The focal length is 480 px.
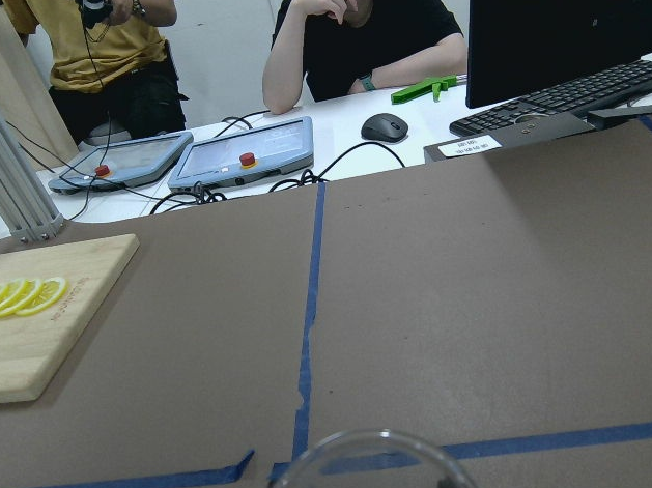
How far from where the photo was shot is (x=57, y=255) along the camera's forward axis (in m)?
0.59

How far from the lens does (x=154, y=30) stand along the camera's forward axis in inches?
65.29

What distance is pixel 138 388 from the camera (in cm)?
39.9

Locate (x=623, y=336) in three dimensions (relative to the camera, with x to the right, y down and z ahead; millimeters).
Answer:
(211, 65, 339)

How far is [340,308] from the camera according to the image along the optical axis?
0.43m

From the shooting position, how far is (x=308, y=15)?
3.792ft

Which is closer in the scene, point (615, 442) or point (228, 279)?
point (615, 442)

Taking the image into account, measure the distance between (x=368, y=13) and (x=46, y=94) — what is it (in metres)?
0.87

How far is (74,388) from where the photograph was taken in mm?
415

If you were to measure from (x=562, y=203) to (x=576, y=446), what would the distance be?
0.898 ft

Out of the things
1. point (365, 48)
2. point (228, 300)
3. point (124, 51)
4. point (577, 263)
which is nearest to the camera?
point (577, 263)

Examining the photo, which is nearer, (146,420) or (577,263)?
(146,420)

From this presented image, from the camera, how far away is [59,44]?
5.091 feet

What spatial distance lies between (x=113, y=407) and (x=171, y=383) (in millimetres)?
48

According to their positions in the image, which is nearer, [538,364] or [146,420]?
[538,364]

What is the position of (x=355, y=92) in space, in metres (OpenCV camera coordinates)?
(0.076, -0.397, 1.258)

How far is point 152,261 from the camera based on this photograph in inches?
22.21

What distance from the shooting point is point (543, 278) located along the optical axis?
40.4 cm

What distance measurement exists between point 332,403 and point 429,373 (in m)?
0.07

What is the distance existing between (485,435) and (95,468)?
10.66 inches

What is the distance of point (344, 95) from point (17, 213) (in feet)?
2.96

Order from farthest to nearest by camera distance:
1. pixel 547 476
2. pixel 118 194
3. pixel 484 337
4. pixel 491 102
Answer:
pixel 118 194, pixel 491 102, pixel 484 337, pixel 547 476

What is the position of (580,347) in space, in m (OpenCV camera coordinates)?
(0.180, 0.073, 0.339)
